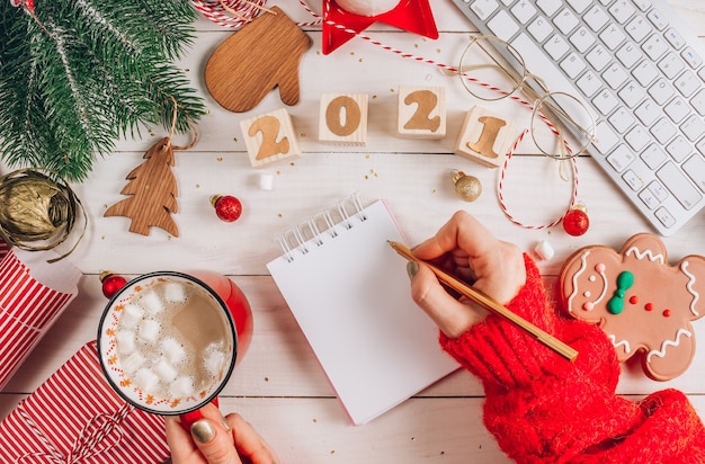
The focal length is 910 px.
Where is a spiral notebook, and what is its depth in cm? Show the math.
Position in the image: (359, 308)
Edges: (319, 215), (400, 402)
Span in pixels = sqrt((400 - 319)**2 + (402 - 215)**2) = 204 px
Actual span ~ 16.1 cm
Depth = focal length * actual span / span in pixels = 910 * 16.1 / 204 = 71.8 cm
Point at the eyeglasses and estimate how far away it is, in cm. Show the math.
Position in the image: (547, 106)
Edges: (465, 47), (588, 145)
Span in pixels = sqrt((588 - 465)**2 + (145 - 47)**2) = 157 px
Actual span ~ 12.5 cm
Depth = focal length * actual span / span in pixels = 910 * 12.5 / 157 = 72.5 cm
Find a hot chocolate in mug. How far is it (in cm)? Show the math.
Position in the image: (173, 340)
Edges: (112, 385), (241, 291)
Span in pixels = sqrt((241 - 112)**2 + (385 - 291)**2) = 160 px
Actual span ~ 11.5 cm
Depth = focal length * actual span / span in pixels = 910 * 11.5 / 160 = 65.4 cm
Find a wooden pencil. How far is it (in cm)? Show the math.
Position in the image: (490, 304)
Edges: (389, 241), (576, 356)
Span in pixels = sqrt((576 - 389)**2 + (356 - 241)**2) = 220 px
Actual span ~ 15.4 cm
Depth = focal length * actual span / span in pixels = 910 * 15.4 / 220 = 63.7 cm
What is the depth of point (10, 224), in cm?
70.6
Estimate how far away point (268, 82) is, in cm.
72.4
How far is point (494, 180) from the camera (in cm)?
72.7
